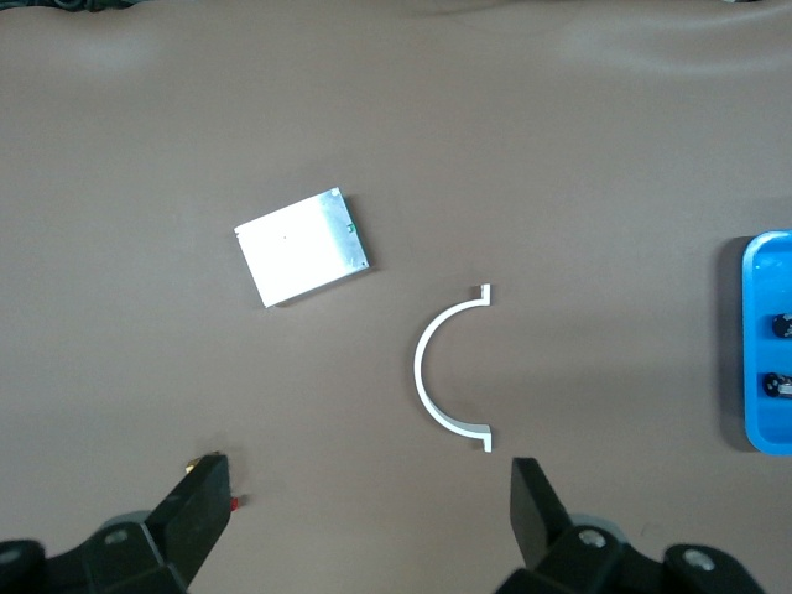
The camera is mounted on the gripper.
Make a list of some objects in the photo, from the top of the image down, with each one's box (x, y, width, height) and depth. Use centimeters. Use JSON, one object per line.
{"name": "silver metal box", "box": [235, 188, 134, 119], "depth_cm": 55.1}
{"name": "blue plastic tray", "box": [742, 230, 50, 225], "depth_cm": 58.3}
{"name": "white curved plastic bracket", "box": [413, 283, 80, 170], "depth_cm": 57.3}

